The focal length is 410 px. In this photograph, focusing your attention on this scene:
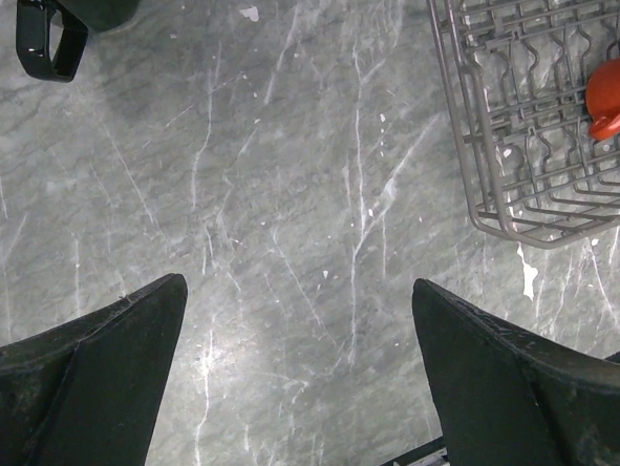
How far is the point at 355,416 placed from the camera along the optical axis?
39.7 centimetres

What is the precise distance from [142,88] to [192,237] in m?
0.122

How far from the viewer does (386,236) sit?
1.229ft

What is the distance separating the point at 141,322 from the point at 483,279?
362mm

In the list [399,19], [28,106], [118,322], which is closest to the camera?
[118,322]

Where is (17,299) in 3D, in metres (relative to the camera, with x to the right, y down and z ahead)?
(-0.231, 0.053, 0.315)

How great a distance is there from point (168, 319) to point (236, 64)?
0.818 ft

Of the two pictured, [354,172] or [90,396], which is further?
[354,172]

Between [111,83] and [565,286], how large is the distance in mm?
464

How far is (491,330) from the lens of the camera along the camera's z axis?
9.7 cm

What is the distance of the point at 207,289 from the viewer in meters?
0.346

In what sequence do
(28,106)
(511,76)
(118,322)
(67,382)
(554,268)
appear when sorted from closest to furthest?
(67,382)
(118,322)
(28,106)
(511,76)
(554,268)

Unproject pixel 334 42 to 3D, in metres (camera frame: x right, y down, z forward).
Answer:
(0.020, -0.157, 0.338)

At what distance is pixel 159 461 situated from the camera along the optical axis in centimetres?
36.1

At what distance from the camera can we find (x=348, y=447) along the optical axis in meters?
0.401

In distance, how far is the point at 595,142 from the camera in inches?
15.89

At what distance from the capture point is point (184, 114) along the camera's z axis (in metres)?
0.321

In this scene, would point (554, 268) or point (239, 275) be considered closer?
point (239, 275)

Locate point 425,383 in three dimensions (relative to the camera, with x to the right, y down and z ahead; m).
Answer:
(0.114, 0.149, 0.408)

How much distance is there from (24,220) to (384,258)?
0.975ft

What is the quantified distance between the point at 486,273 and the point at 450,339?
0.317 metres

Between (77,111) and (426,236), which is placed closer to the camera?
(77,111)

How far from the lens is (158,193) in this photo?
32.6cm
